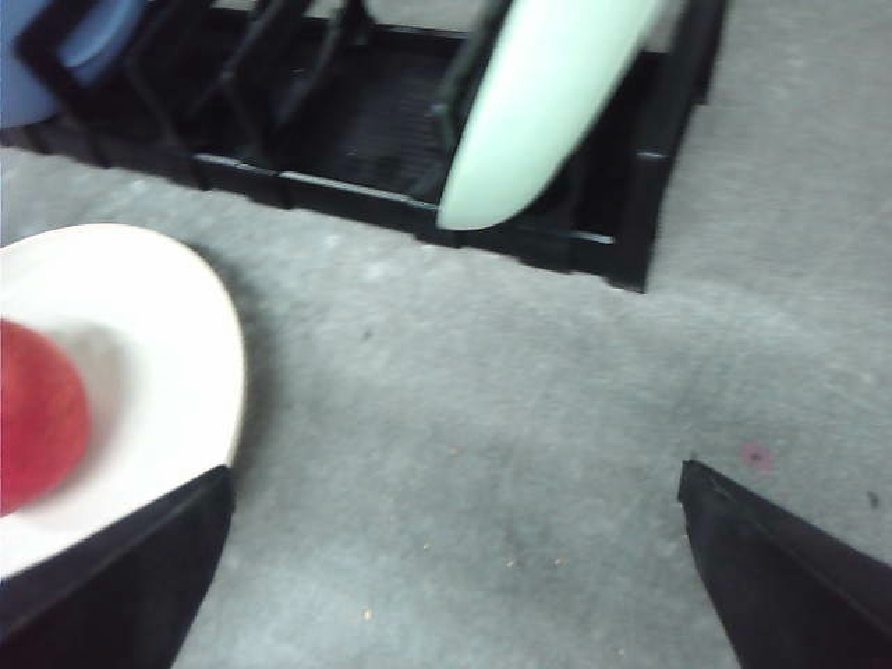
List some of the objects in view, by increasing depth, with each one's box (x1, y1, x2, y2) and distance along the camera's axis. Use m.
- white plate: [438, 0, 663, 230]; 0.143 m
- red apple: [0, 321, 89, 516]; 0.236 m
- white plate: [0, 224, 245, 578]; 0.292 m
- black dish rack: [0, 0, 728, 291]; 0.324 m

